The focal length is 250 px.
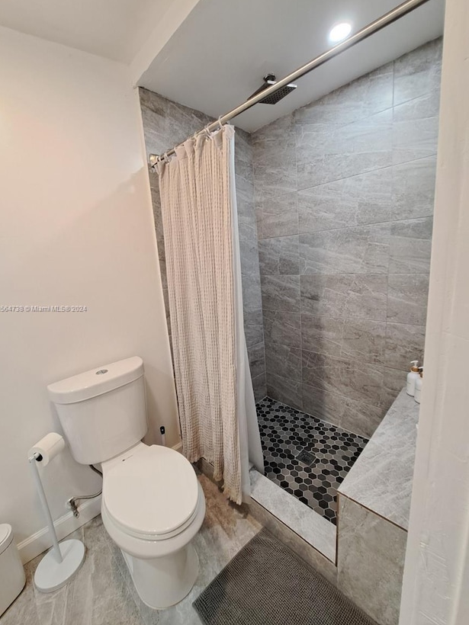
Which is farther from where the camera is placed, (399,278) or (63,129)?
(399,278)

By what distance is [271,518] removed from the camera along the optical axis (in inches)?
48.6

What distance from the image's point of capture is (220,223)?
1.09 meters

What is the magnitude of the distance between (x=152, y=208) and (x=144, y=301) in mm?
543

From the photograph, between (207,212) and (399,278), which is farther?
(399,278)

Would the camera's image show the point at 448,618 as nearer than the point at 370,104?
Yes

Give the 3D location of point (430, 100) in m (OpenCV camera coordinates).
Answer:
(0.96, -1.04, 1.22)

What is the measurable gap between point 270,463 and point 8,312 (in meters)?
1.65

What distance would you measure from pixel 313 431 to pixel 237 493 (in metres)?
0.83

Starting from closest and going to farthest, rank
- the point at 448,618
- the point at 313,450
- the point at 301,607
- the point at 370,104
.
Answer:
the point at 448,618 → the point at 301,607 → the point at 370,104 → the point at 313,450

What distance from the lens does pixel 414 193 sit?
52.3 inches

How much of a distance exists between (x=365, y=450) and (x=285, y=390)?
107cm

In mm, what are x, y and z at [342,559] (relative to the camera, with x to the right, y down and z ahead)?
(412, 938, 972)

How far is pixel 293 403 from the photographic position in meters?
2.15

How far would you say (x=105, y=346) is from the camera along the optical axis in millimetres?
1351

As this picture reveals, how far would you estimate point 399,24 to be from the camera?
3.58 feet

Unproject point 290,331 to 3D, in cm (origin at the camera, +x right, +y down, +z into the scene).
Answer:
(45, 15, 202)

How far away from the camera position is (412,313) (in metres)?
1.44

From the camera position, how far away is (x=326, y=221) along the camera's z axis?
1663 mm

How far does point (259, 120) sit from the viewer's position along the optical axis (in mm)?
1757

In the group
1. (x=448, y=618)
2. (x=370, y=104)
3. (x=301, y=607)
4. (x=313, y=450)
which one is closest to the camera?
(x=448, y=618)

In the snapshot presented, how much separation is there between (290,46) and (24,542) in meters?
2.65

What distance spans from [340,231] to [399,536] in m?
1.48
